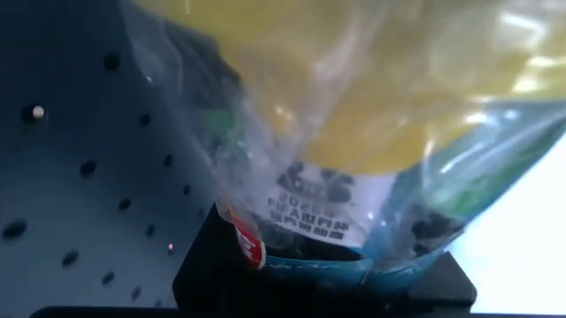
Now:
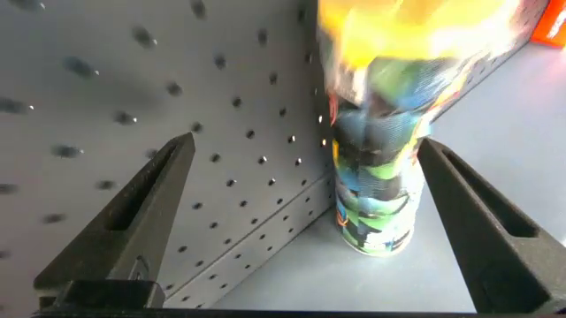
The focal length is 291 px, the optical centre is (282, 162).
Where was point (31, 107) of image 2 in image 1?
out of view
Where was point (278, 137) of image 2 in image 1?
[127, 238]
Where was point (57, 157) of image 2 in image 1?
out of view
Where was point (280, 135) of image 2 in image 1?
[131, 234]
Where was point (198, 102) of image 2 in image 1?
out of view
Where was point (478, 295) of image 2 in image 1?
on the gripper
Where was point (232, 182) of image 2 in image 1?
out of view
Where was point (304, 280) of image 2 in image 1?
out of view
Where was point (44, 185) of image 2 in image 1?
out of view
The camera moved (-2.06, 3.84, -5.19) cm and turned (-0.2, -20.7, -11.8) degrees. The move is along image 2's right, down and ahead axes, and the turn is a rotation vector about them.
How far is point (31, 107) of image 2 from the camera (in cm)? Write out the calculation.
In image 1: out of view, so can't triangulate
Depth by eye ~ 10.0 cm
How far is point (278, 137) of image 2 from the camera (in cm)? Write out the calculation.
In image 1: (127, 238)
Lens distortion: small
Without the rotation = (127, 238) rotated by (0.2, 20.7, 11.8) degrees = (234, 209)
Parallax in y = 209 - 137 = 72 px
Pixels from centre = 209 - 162 = 47 px
Depth = (focal length * move down - pixels from centre * move ahead) / parallax = (291 * 3.84 - 47 * (-5.19)) / 72 = (1117.44 - (-243.93)) / 72 = 1361.37 / 72 = 18.9 cm
